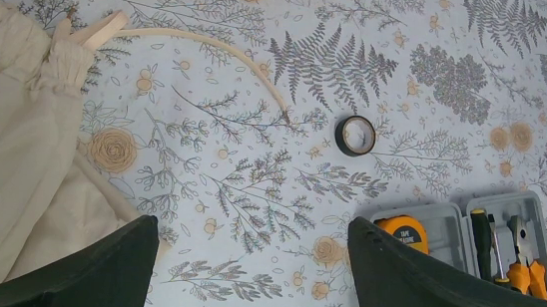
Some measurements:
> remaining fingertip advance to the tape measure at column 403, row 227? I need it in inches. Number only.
5.0
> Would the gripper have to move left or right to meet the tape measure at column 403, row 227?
right
